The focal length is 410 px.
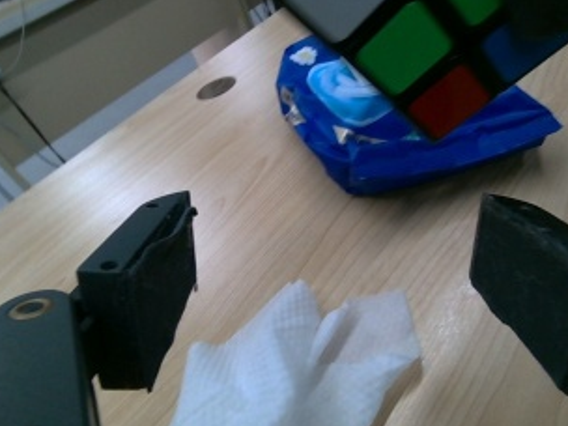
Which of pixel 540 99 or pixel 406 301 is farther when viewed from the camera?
pixel 540 99

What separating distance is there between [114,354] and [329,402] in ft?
0.422

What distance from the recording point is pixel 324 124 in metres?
0.268

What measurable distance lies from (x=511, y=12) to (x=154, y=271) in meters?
0.082

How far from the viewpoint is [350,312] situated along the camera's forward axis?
19.8 cm

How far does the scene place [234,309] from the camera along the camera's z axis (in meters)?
0.229

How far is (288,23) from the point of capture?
1.781ft

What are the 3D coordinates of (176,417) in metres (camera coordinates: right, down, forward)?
(-0.050, 0.096, 0.190)

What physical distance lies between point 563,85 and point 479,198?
12.3 cm

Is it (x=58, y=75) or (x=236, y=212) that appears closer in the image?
(x=236, y=212)

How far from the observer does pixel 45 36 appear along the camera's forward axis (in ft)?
4.392

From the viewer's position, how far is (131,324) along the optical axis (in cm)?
6.9

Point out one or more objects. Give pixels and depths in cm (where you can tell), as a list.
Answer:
- crumpled white tissue (307, 361): 19.0 cm
- blue pack (419, 148)
- cube (419, 53): 8.5 cm

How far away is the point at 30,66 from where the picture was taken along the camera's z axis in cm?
133.5

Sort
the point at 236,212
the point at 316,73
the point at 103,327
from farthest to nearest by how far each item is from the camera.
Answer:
1. the point at 316,73
2. the point at 236,212
3. the point at 103,327

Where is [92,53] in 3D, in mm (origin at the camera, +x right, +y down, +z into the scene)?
(-682, -570, 1453)

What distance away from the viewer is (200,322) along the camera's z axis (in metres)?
0.230

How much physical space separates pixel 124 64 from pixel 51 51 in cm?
24.9
